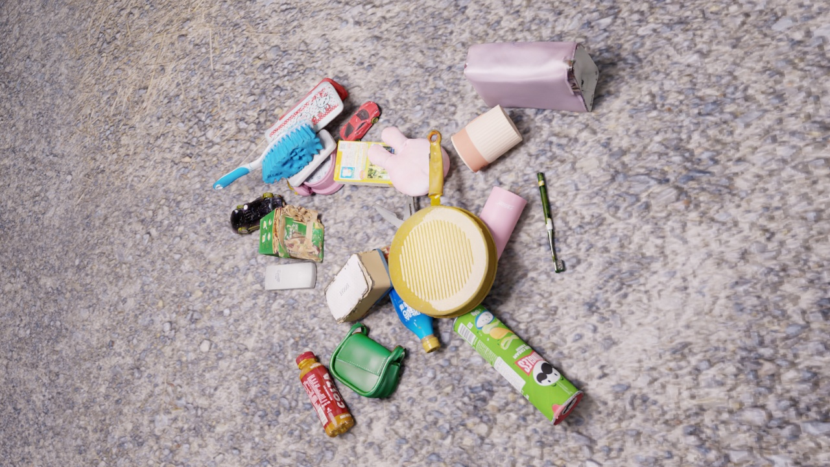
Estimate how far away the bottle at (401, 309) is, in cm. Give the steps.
Opposite edges: (381, 249), (439, 346)
Physical size across the view: about 21.4 cm
Apparent size = sqrt((439 - 381)^2 + (346 - 249)^2) = 113 px
Focal length: about 600 px
Depth = focal length * physical size / apparent size = 600 * 21.4 / 113 = 113.6 cm
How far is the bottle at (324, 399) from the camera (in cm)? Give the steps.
Opposite edges: (303, 352), (343, 433)
Physical size across the view: about 18.0 cm
Apparent size = sqrt((343 - 303)^2 + (433 - 352)^2) = 90 px
Depth = focal length * physical size / apparent size = 600 * 18.0 / 90 = 120.0 cm
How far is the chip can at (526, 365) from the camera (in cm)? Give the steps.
Opposite edges: (466, 313), (571, 411)
Physical size across the view: about 24.1 cm
Apparent size = sqrt((571 - 466)^2 + (411 - 313)^2) = 144 px
Depth = focal length * physical size / apparent size = 600 * 24.1 / 144 = 100.4 cm
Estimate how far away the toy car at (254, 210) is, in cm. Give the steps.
Opposite edges: (231, 225), (285, 201)
Physical size across the view: about 13.8 cm
Apparent size = sqrt((285 - 231)^2 + (225 - 201)^2) = 59 px
Depth = focal length * physical size / apparent size = 600 * 13.8 / 59 = 140.3 cm
